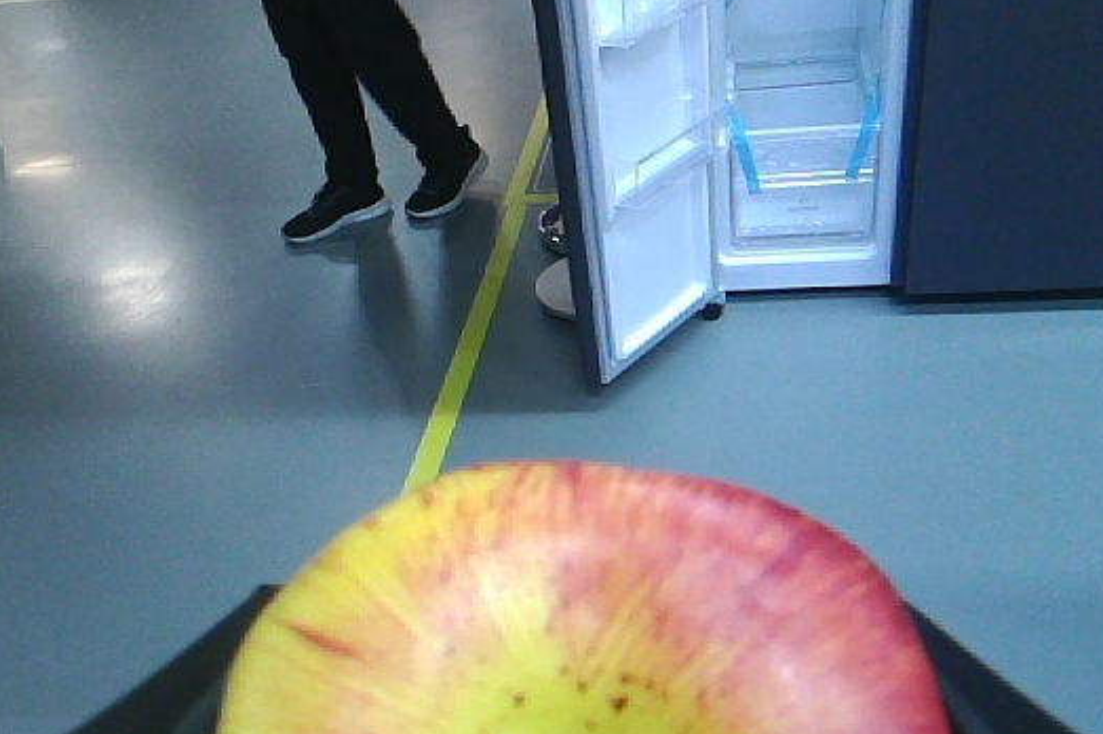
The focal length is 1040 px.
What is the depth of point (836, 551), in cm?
9.5
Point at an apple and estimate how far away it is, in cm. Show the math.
Location: (568, 703)
Endpoints: (224, 703), (941, 703)
Apparent span = 941 − 224 = 717 px
Physical span ≈ 6.1 cm
Depth = focal length × physical span ÷ apparent span = 1040 × 6.1 ÷ 717 = 8.8 cm
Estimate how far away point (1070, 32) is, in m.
1.762
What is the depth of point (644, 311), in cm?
197.3
